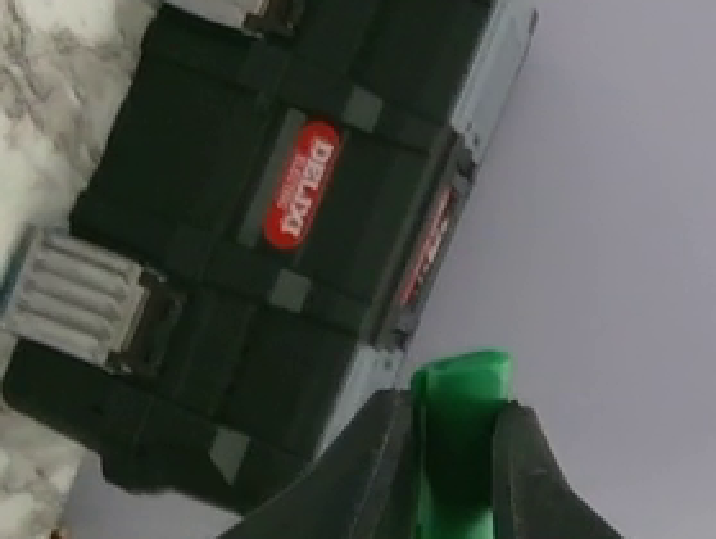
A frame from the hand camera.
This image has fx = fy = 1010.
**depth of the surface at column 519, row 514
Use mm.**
91 millimeters

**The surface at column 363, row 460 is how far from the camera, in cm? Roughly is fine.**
11 centimeters

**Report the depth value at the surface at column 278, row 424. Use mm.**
621 millimeters

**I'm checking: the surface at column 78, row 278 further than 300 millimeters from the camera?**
Yes

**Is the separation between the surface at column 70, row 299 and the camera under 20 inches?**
No

